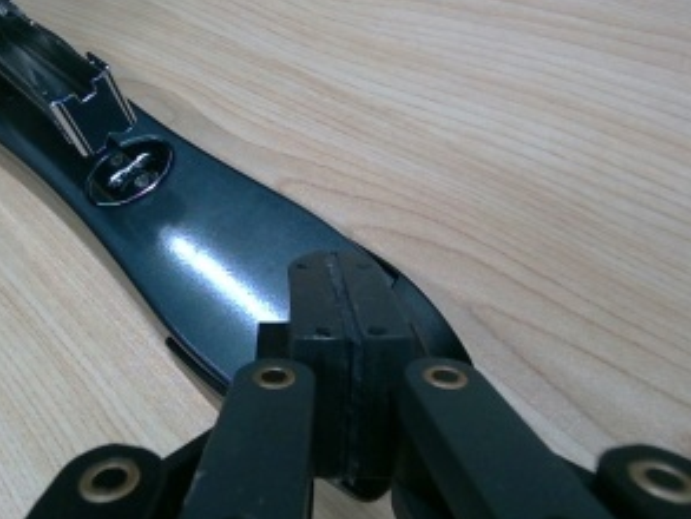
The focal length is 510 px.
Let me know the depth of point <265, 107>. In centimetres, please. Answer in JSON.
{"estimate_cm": 18.0}
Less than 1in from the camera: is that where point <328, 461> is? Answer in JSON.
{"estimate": false}
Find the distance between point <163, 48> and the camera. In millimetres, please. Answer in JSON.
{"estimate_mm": 207}
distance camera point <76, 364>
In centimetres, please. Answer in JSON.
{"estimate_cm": 13.0}
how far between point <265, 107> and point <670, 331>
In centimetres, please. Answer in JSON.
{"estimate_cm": 13.6}
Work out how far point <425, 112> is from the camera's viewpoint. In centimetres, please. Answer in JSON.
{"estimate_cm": 17.2}
